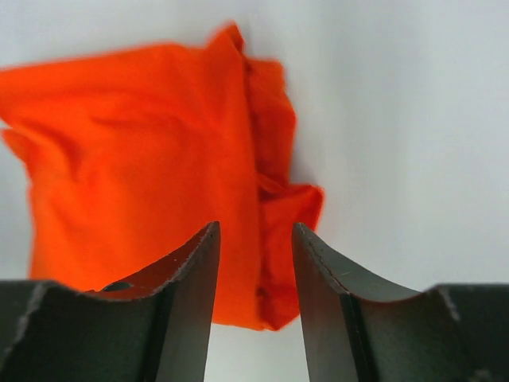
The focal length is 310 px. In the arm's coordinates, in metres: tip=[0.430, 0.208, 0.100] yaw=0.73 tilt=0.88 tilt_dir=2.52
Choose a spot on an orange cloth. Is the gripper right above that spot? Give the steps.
Orange cloth: at (147, 143)
Spot straight below the gripper: (278, 215)
Offset right in the image ≈ -0.086 m
Offset up in the image ≈ 0.048 m
Image right, in the arm's axes = (cos(yaw), sin(yaw)) = (cos(0.73), sin(0.73)) = (0.745, 0.667)
Image up, in the arm's axes = (-sin(yaw), cos(yaw)) = (-0.667, 0.745)
Move = offset right × image right + offset up × image up = -0.086 × (0.745, 0.667) + 0.048 × (-0.667, 0.745) = (-0.096, -0.022) m
Target = tip + move = (0.430, 0.208) + (-0.096, -0.022) = (0.334, 0.186) m
Distance to move = √((-0.096)² + (-0.022)²) = 0.098 m
Lined up (within 0.02 m)? 0.098 ≥ 0.02, so no
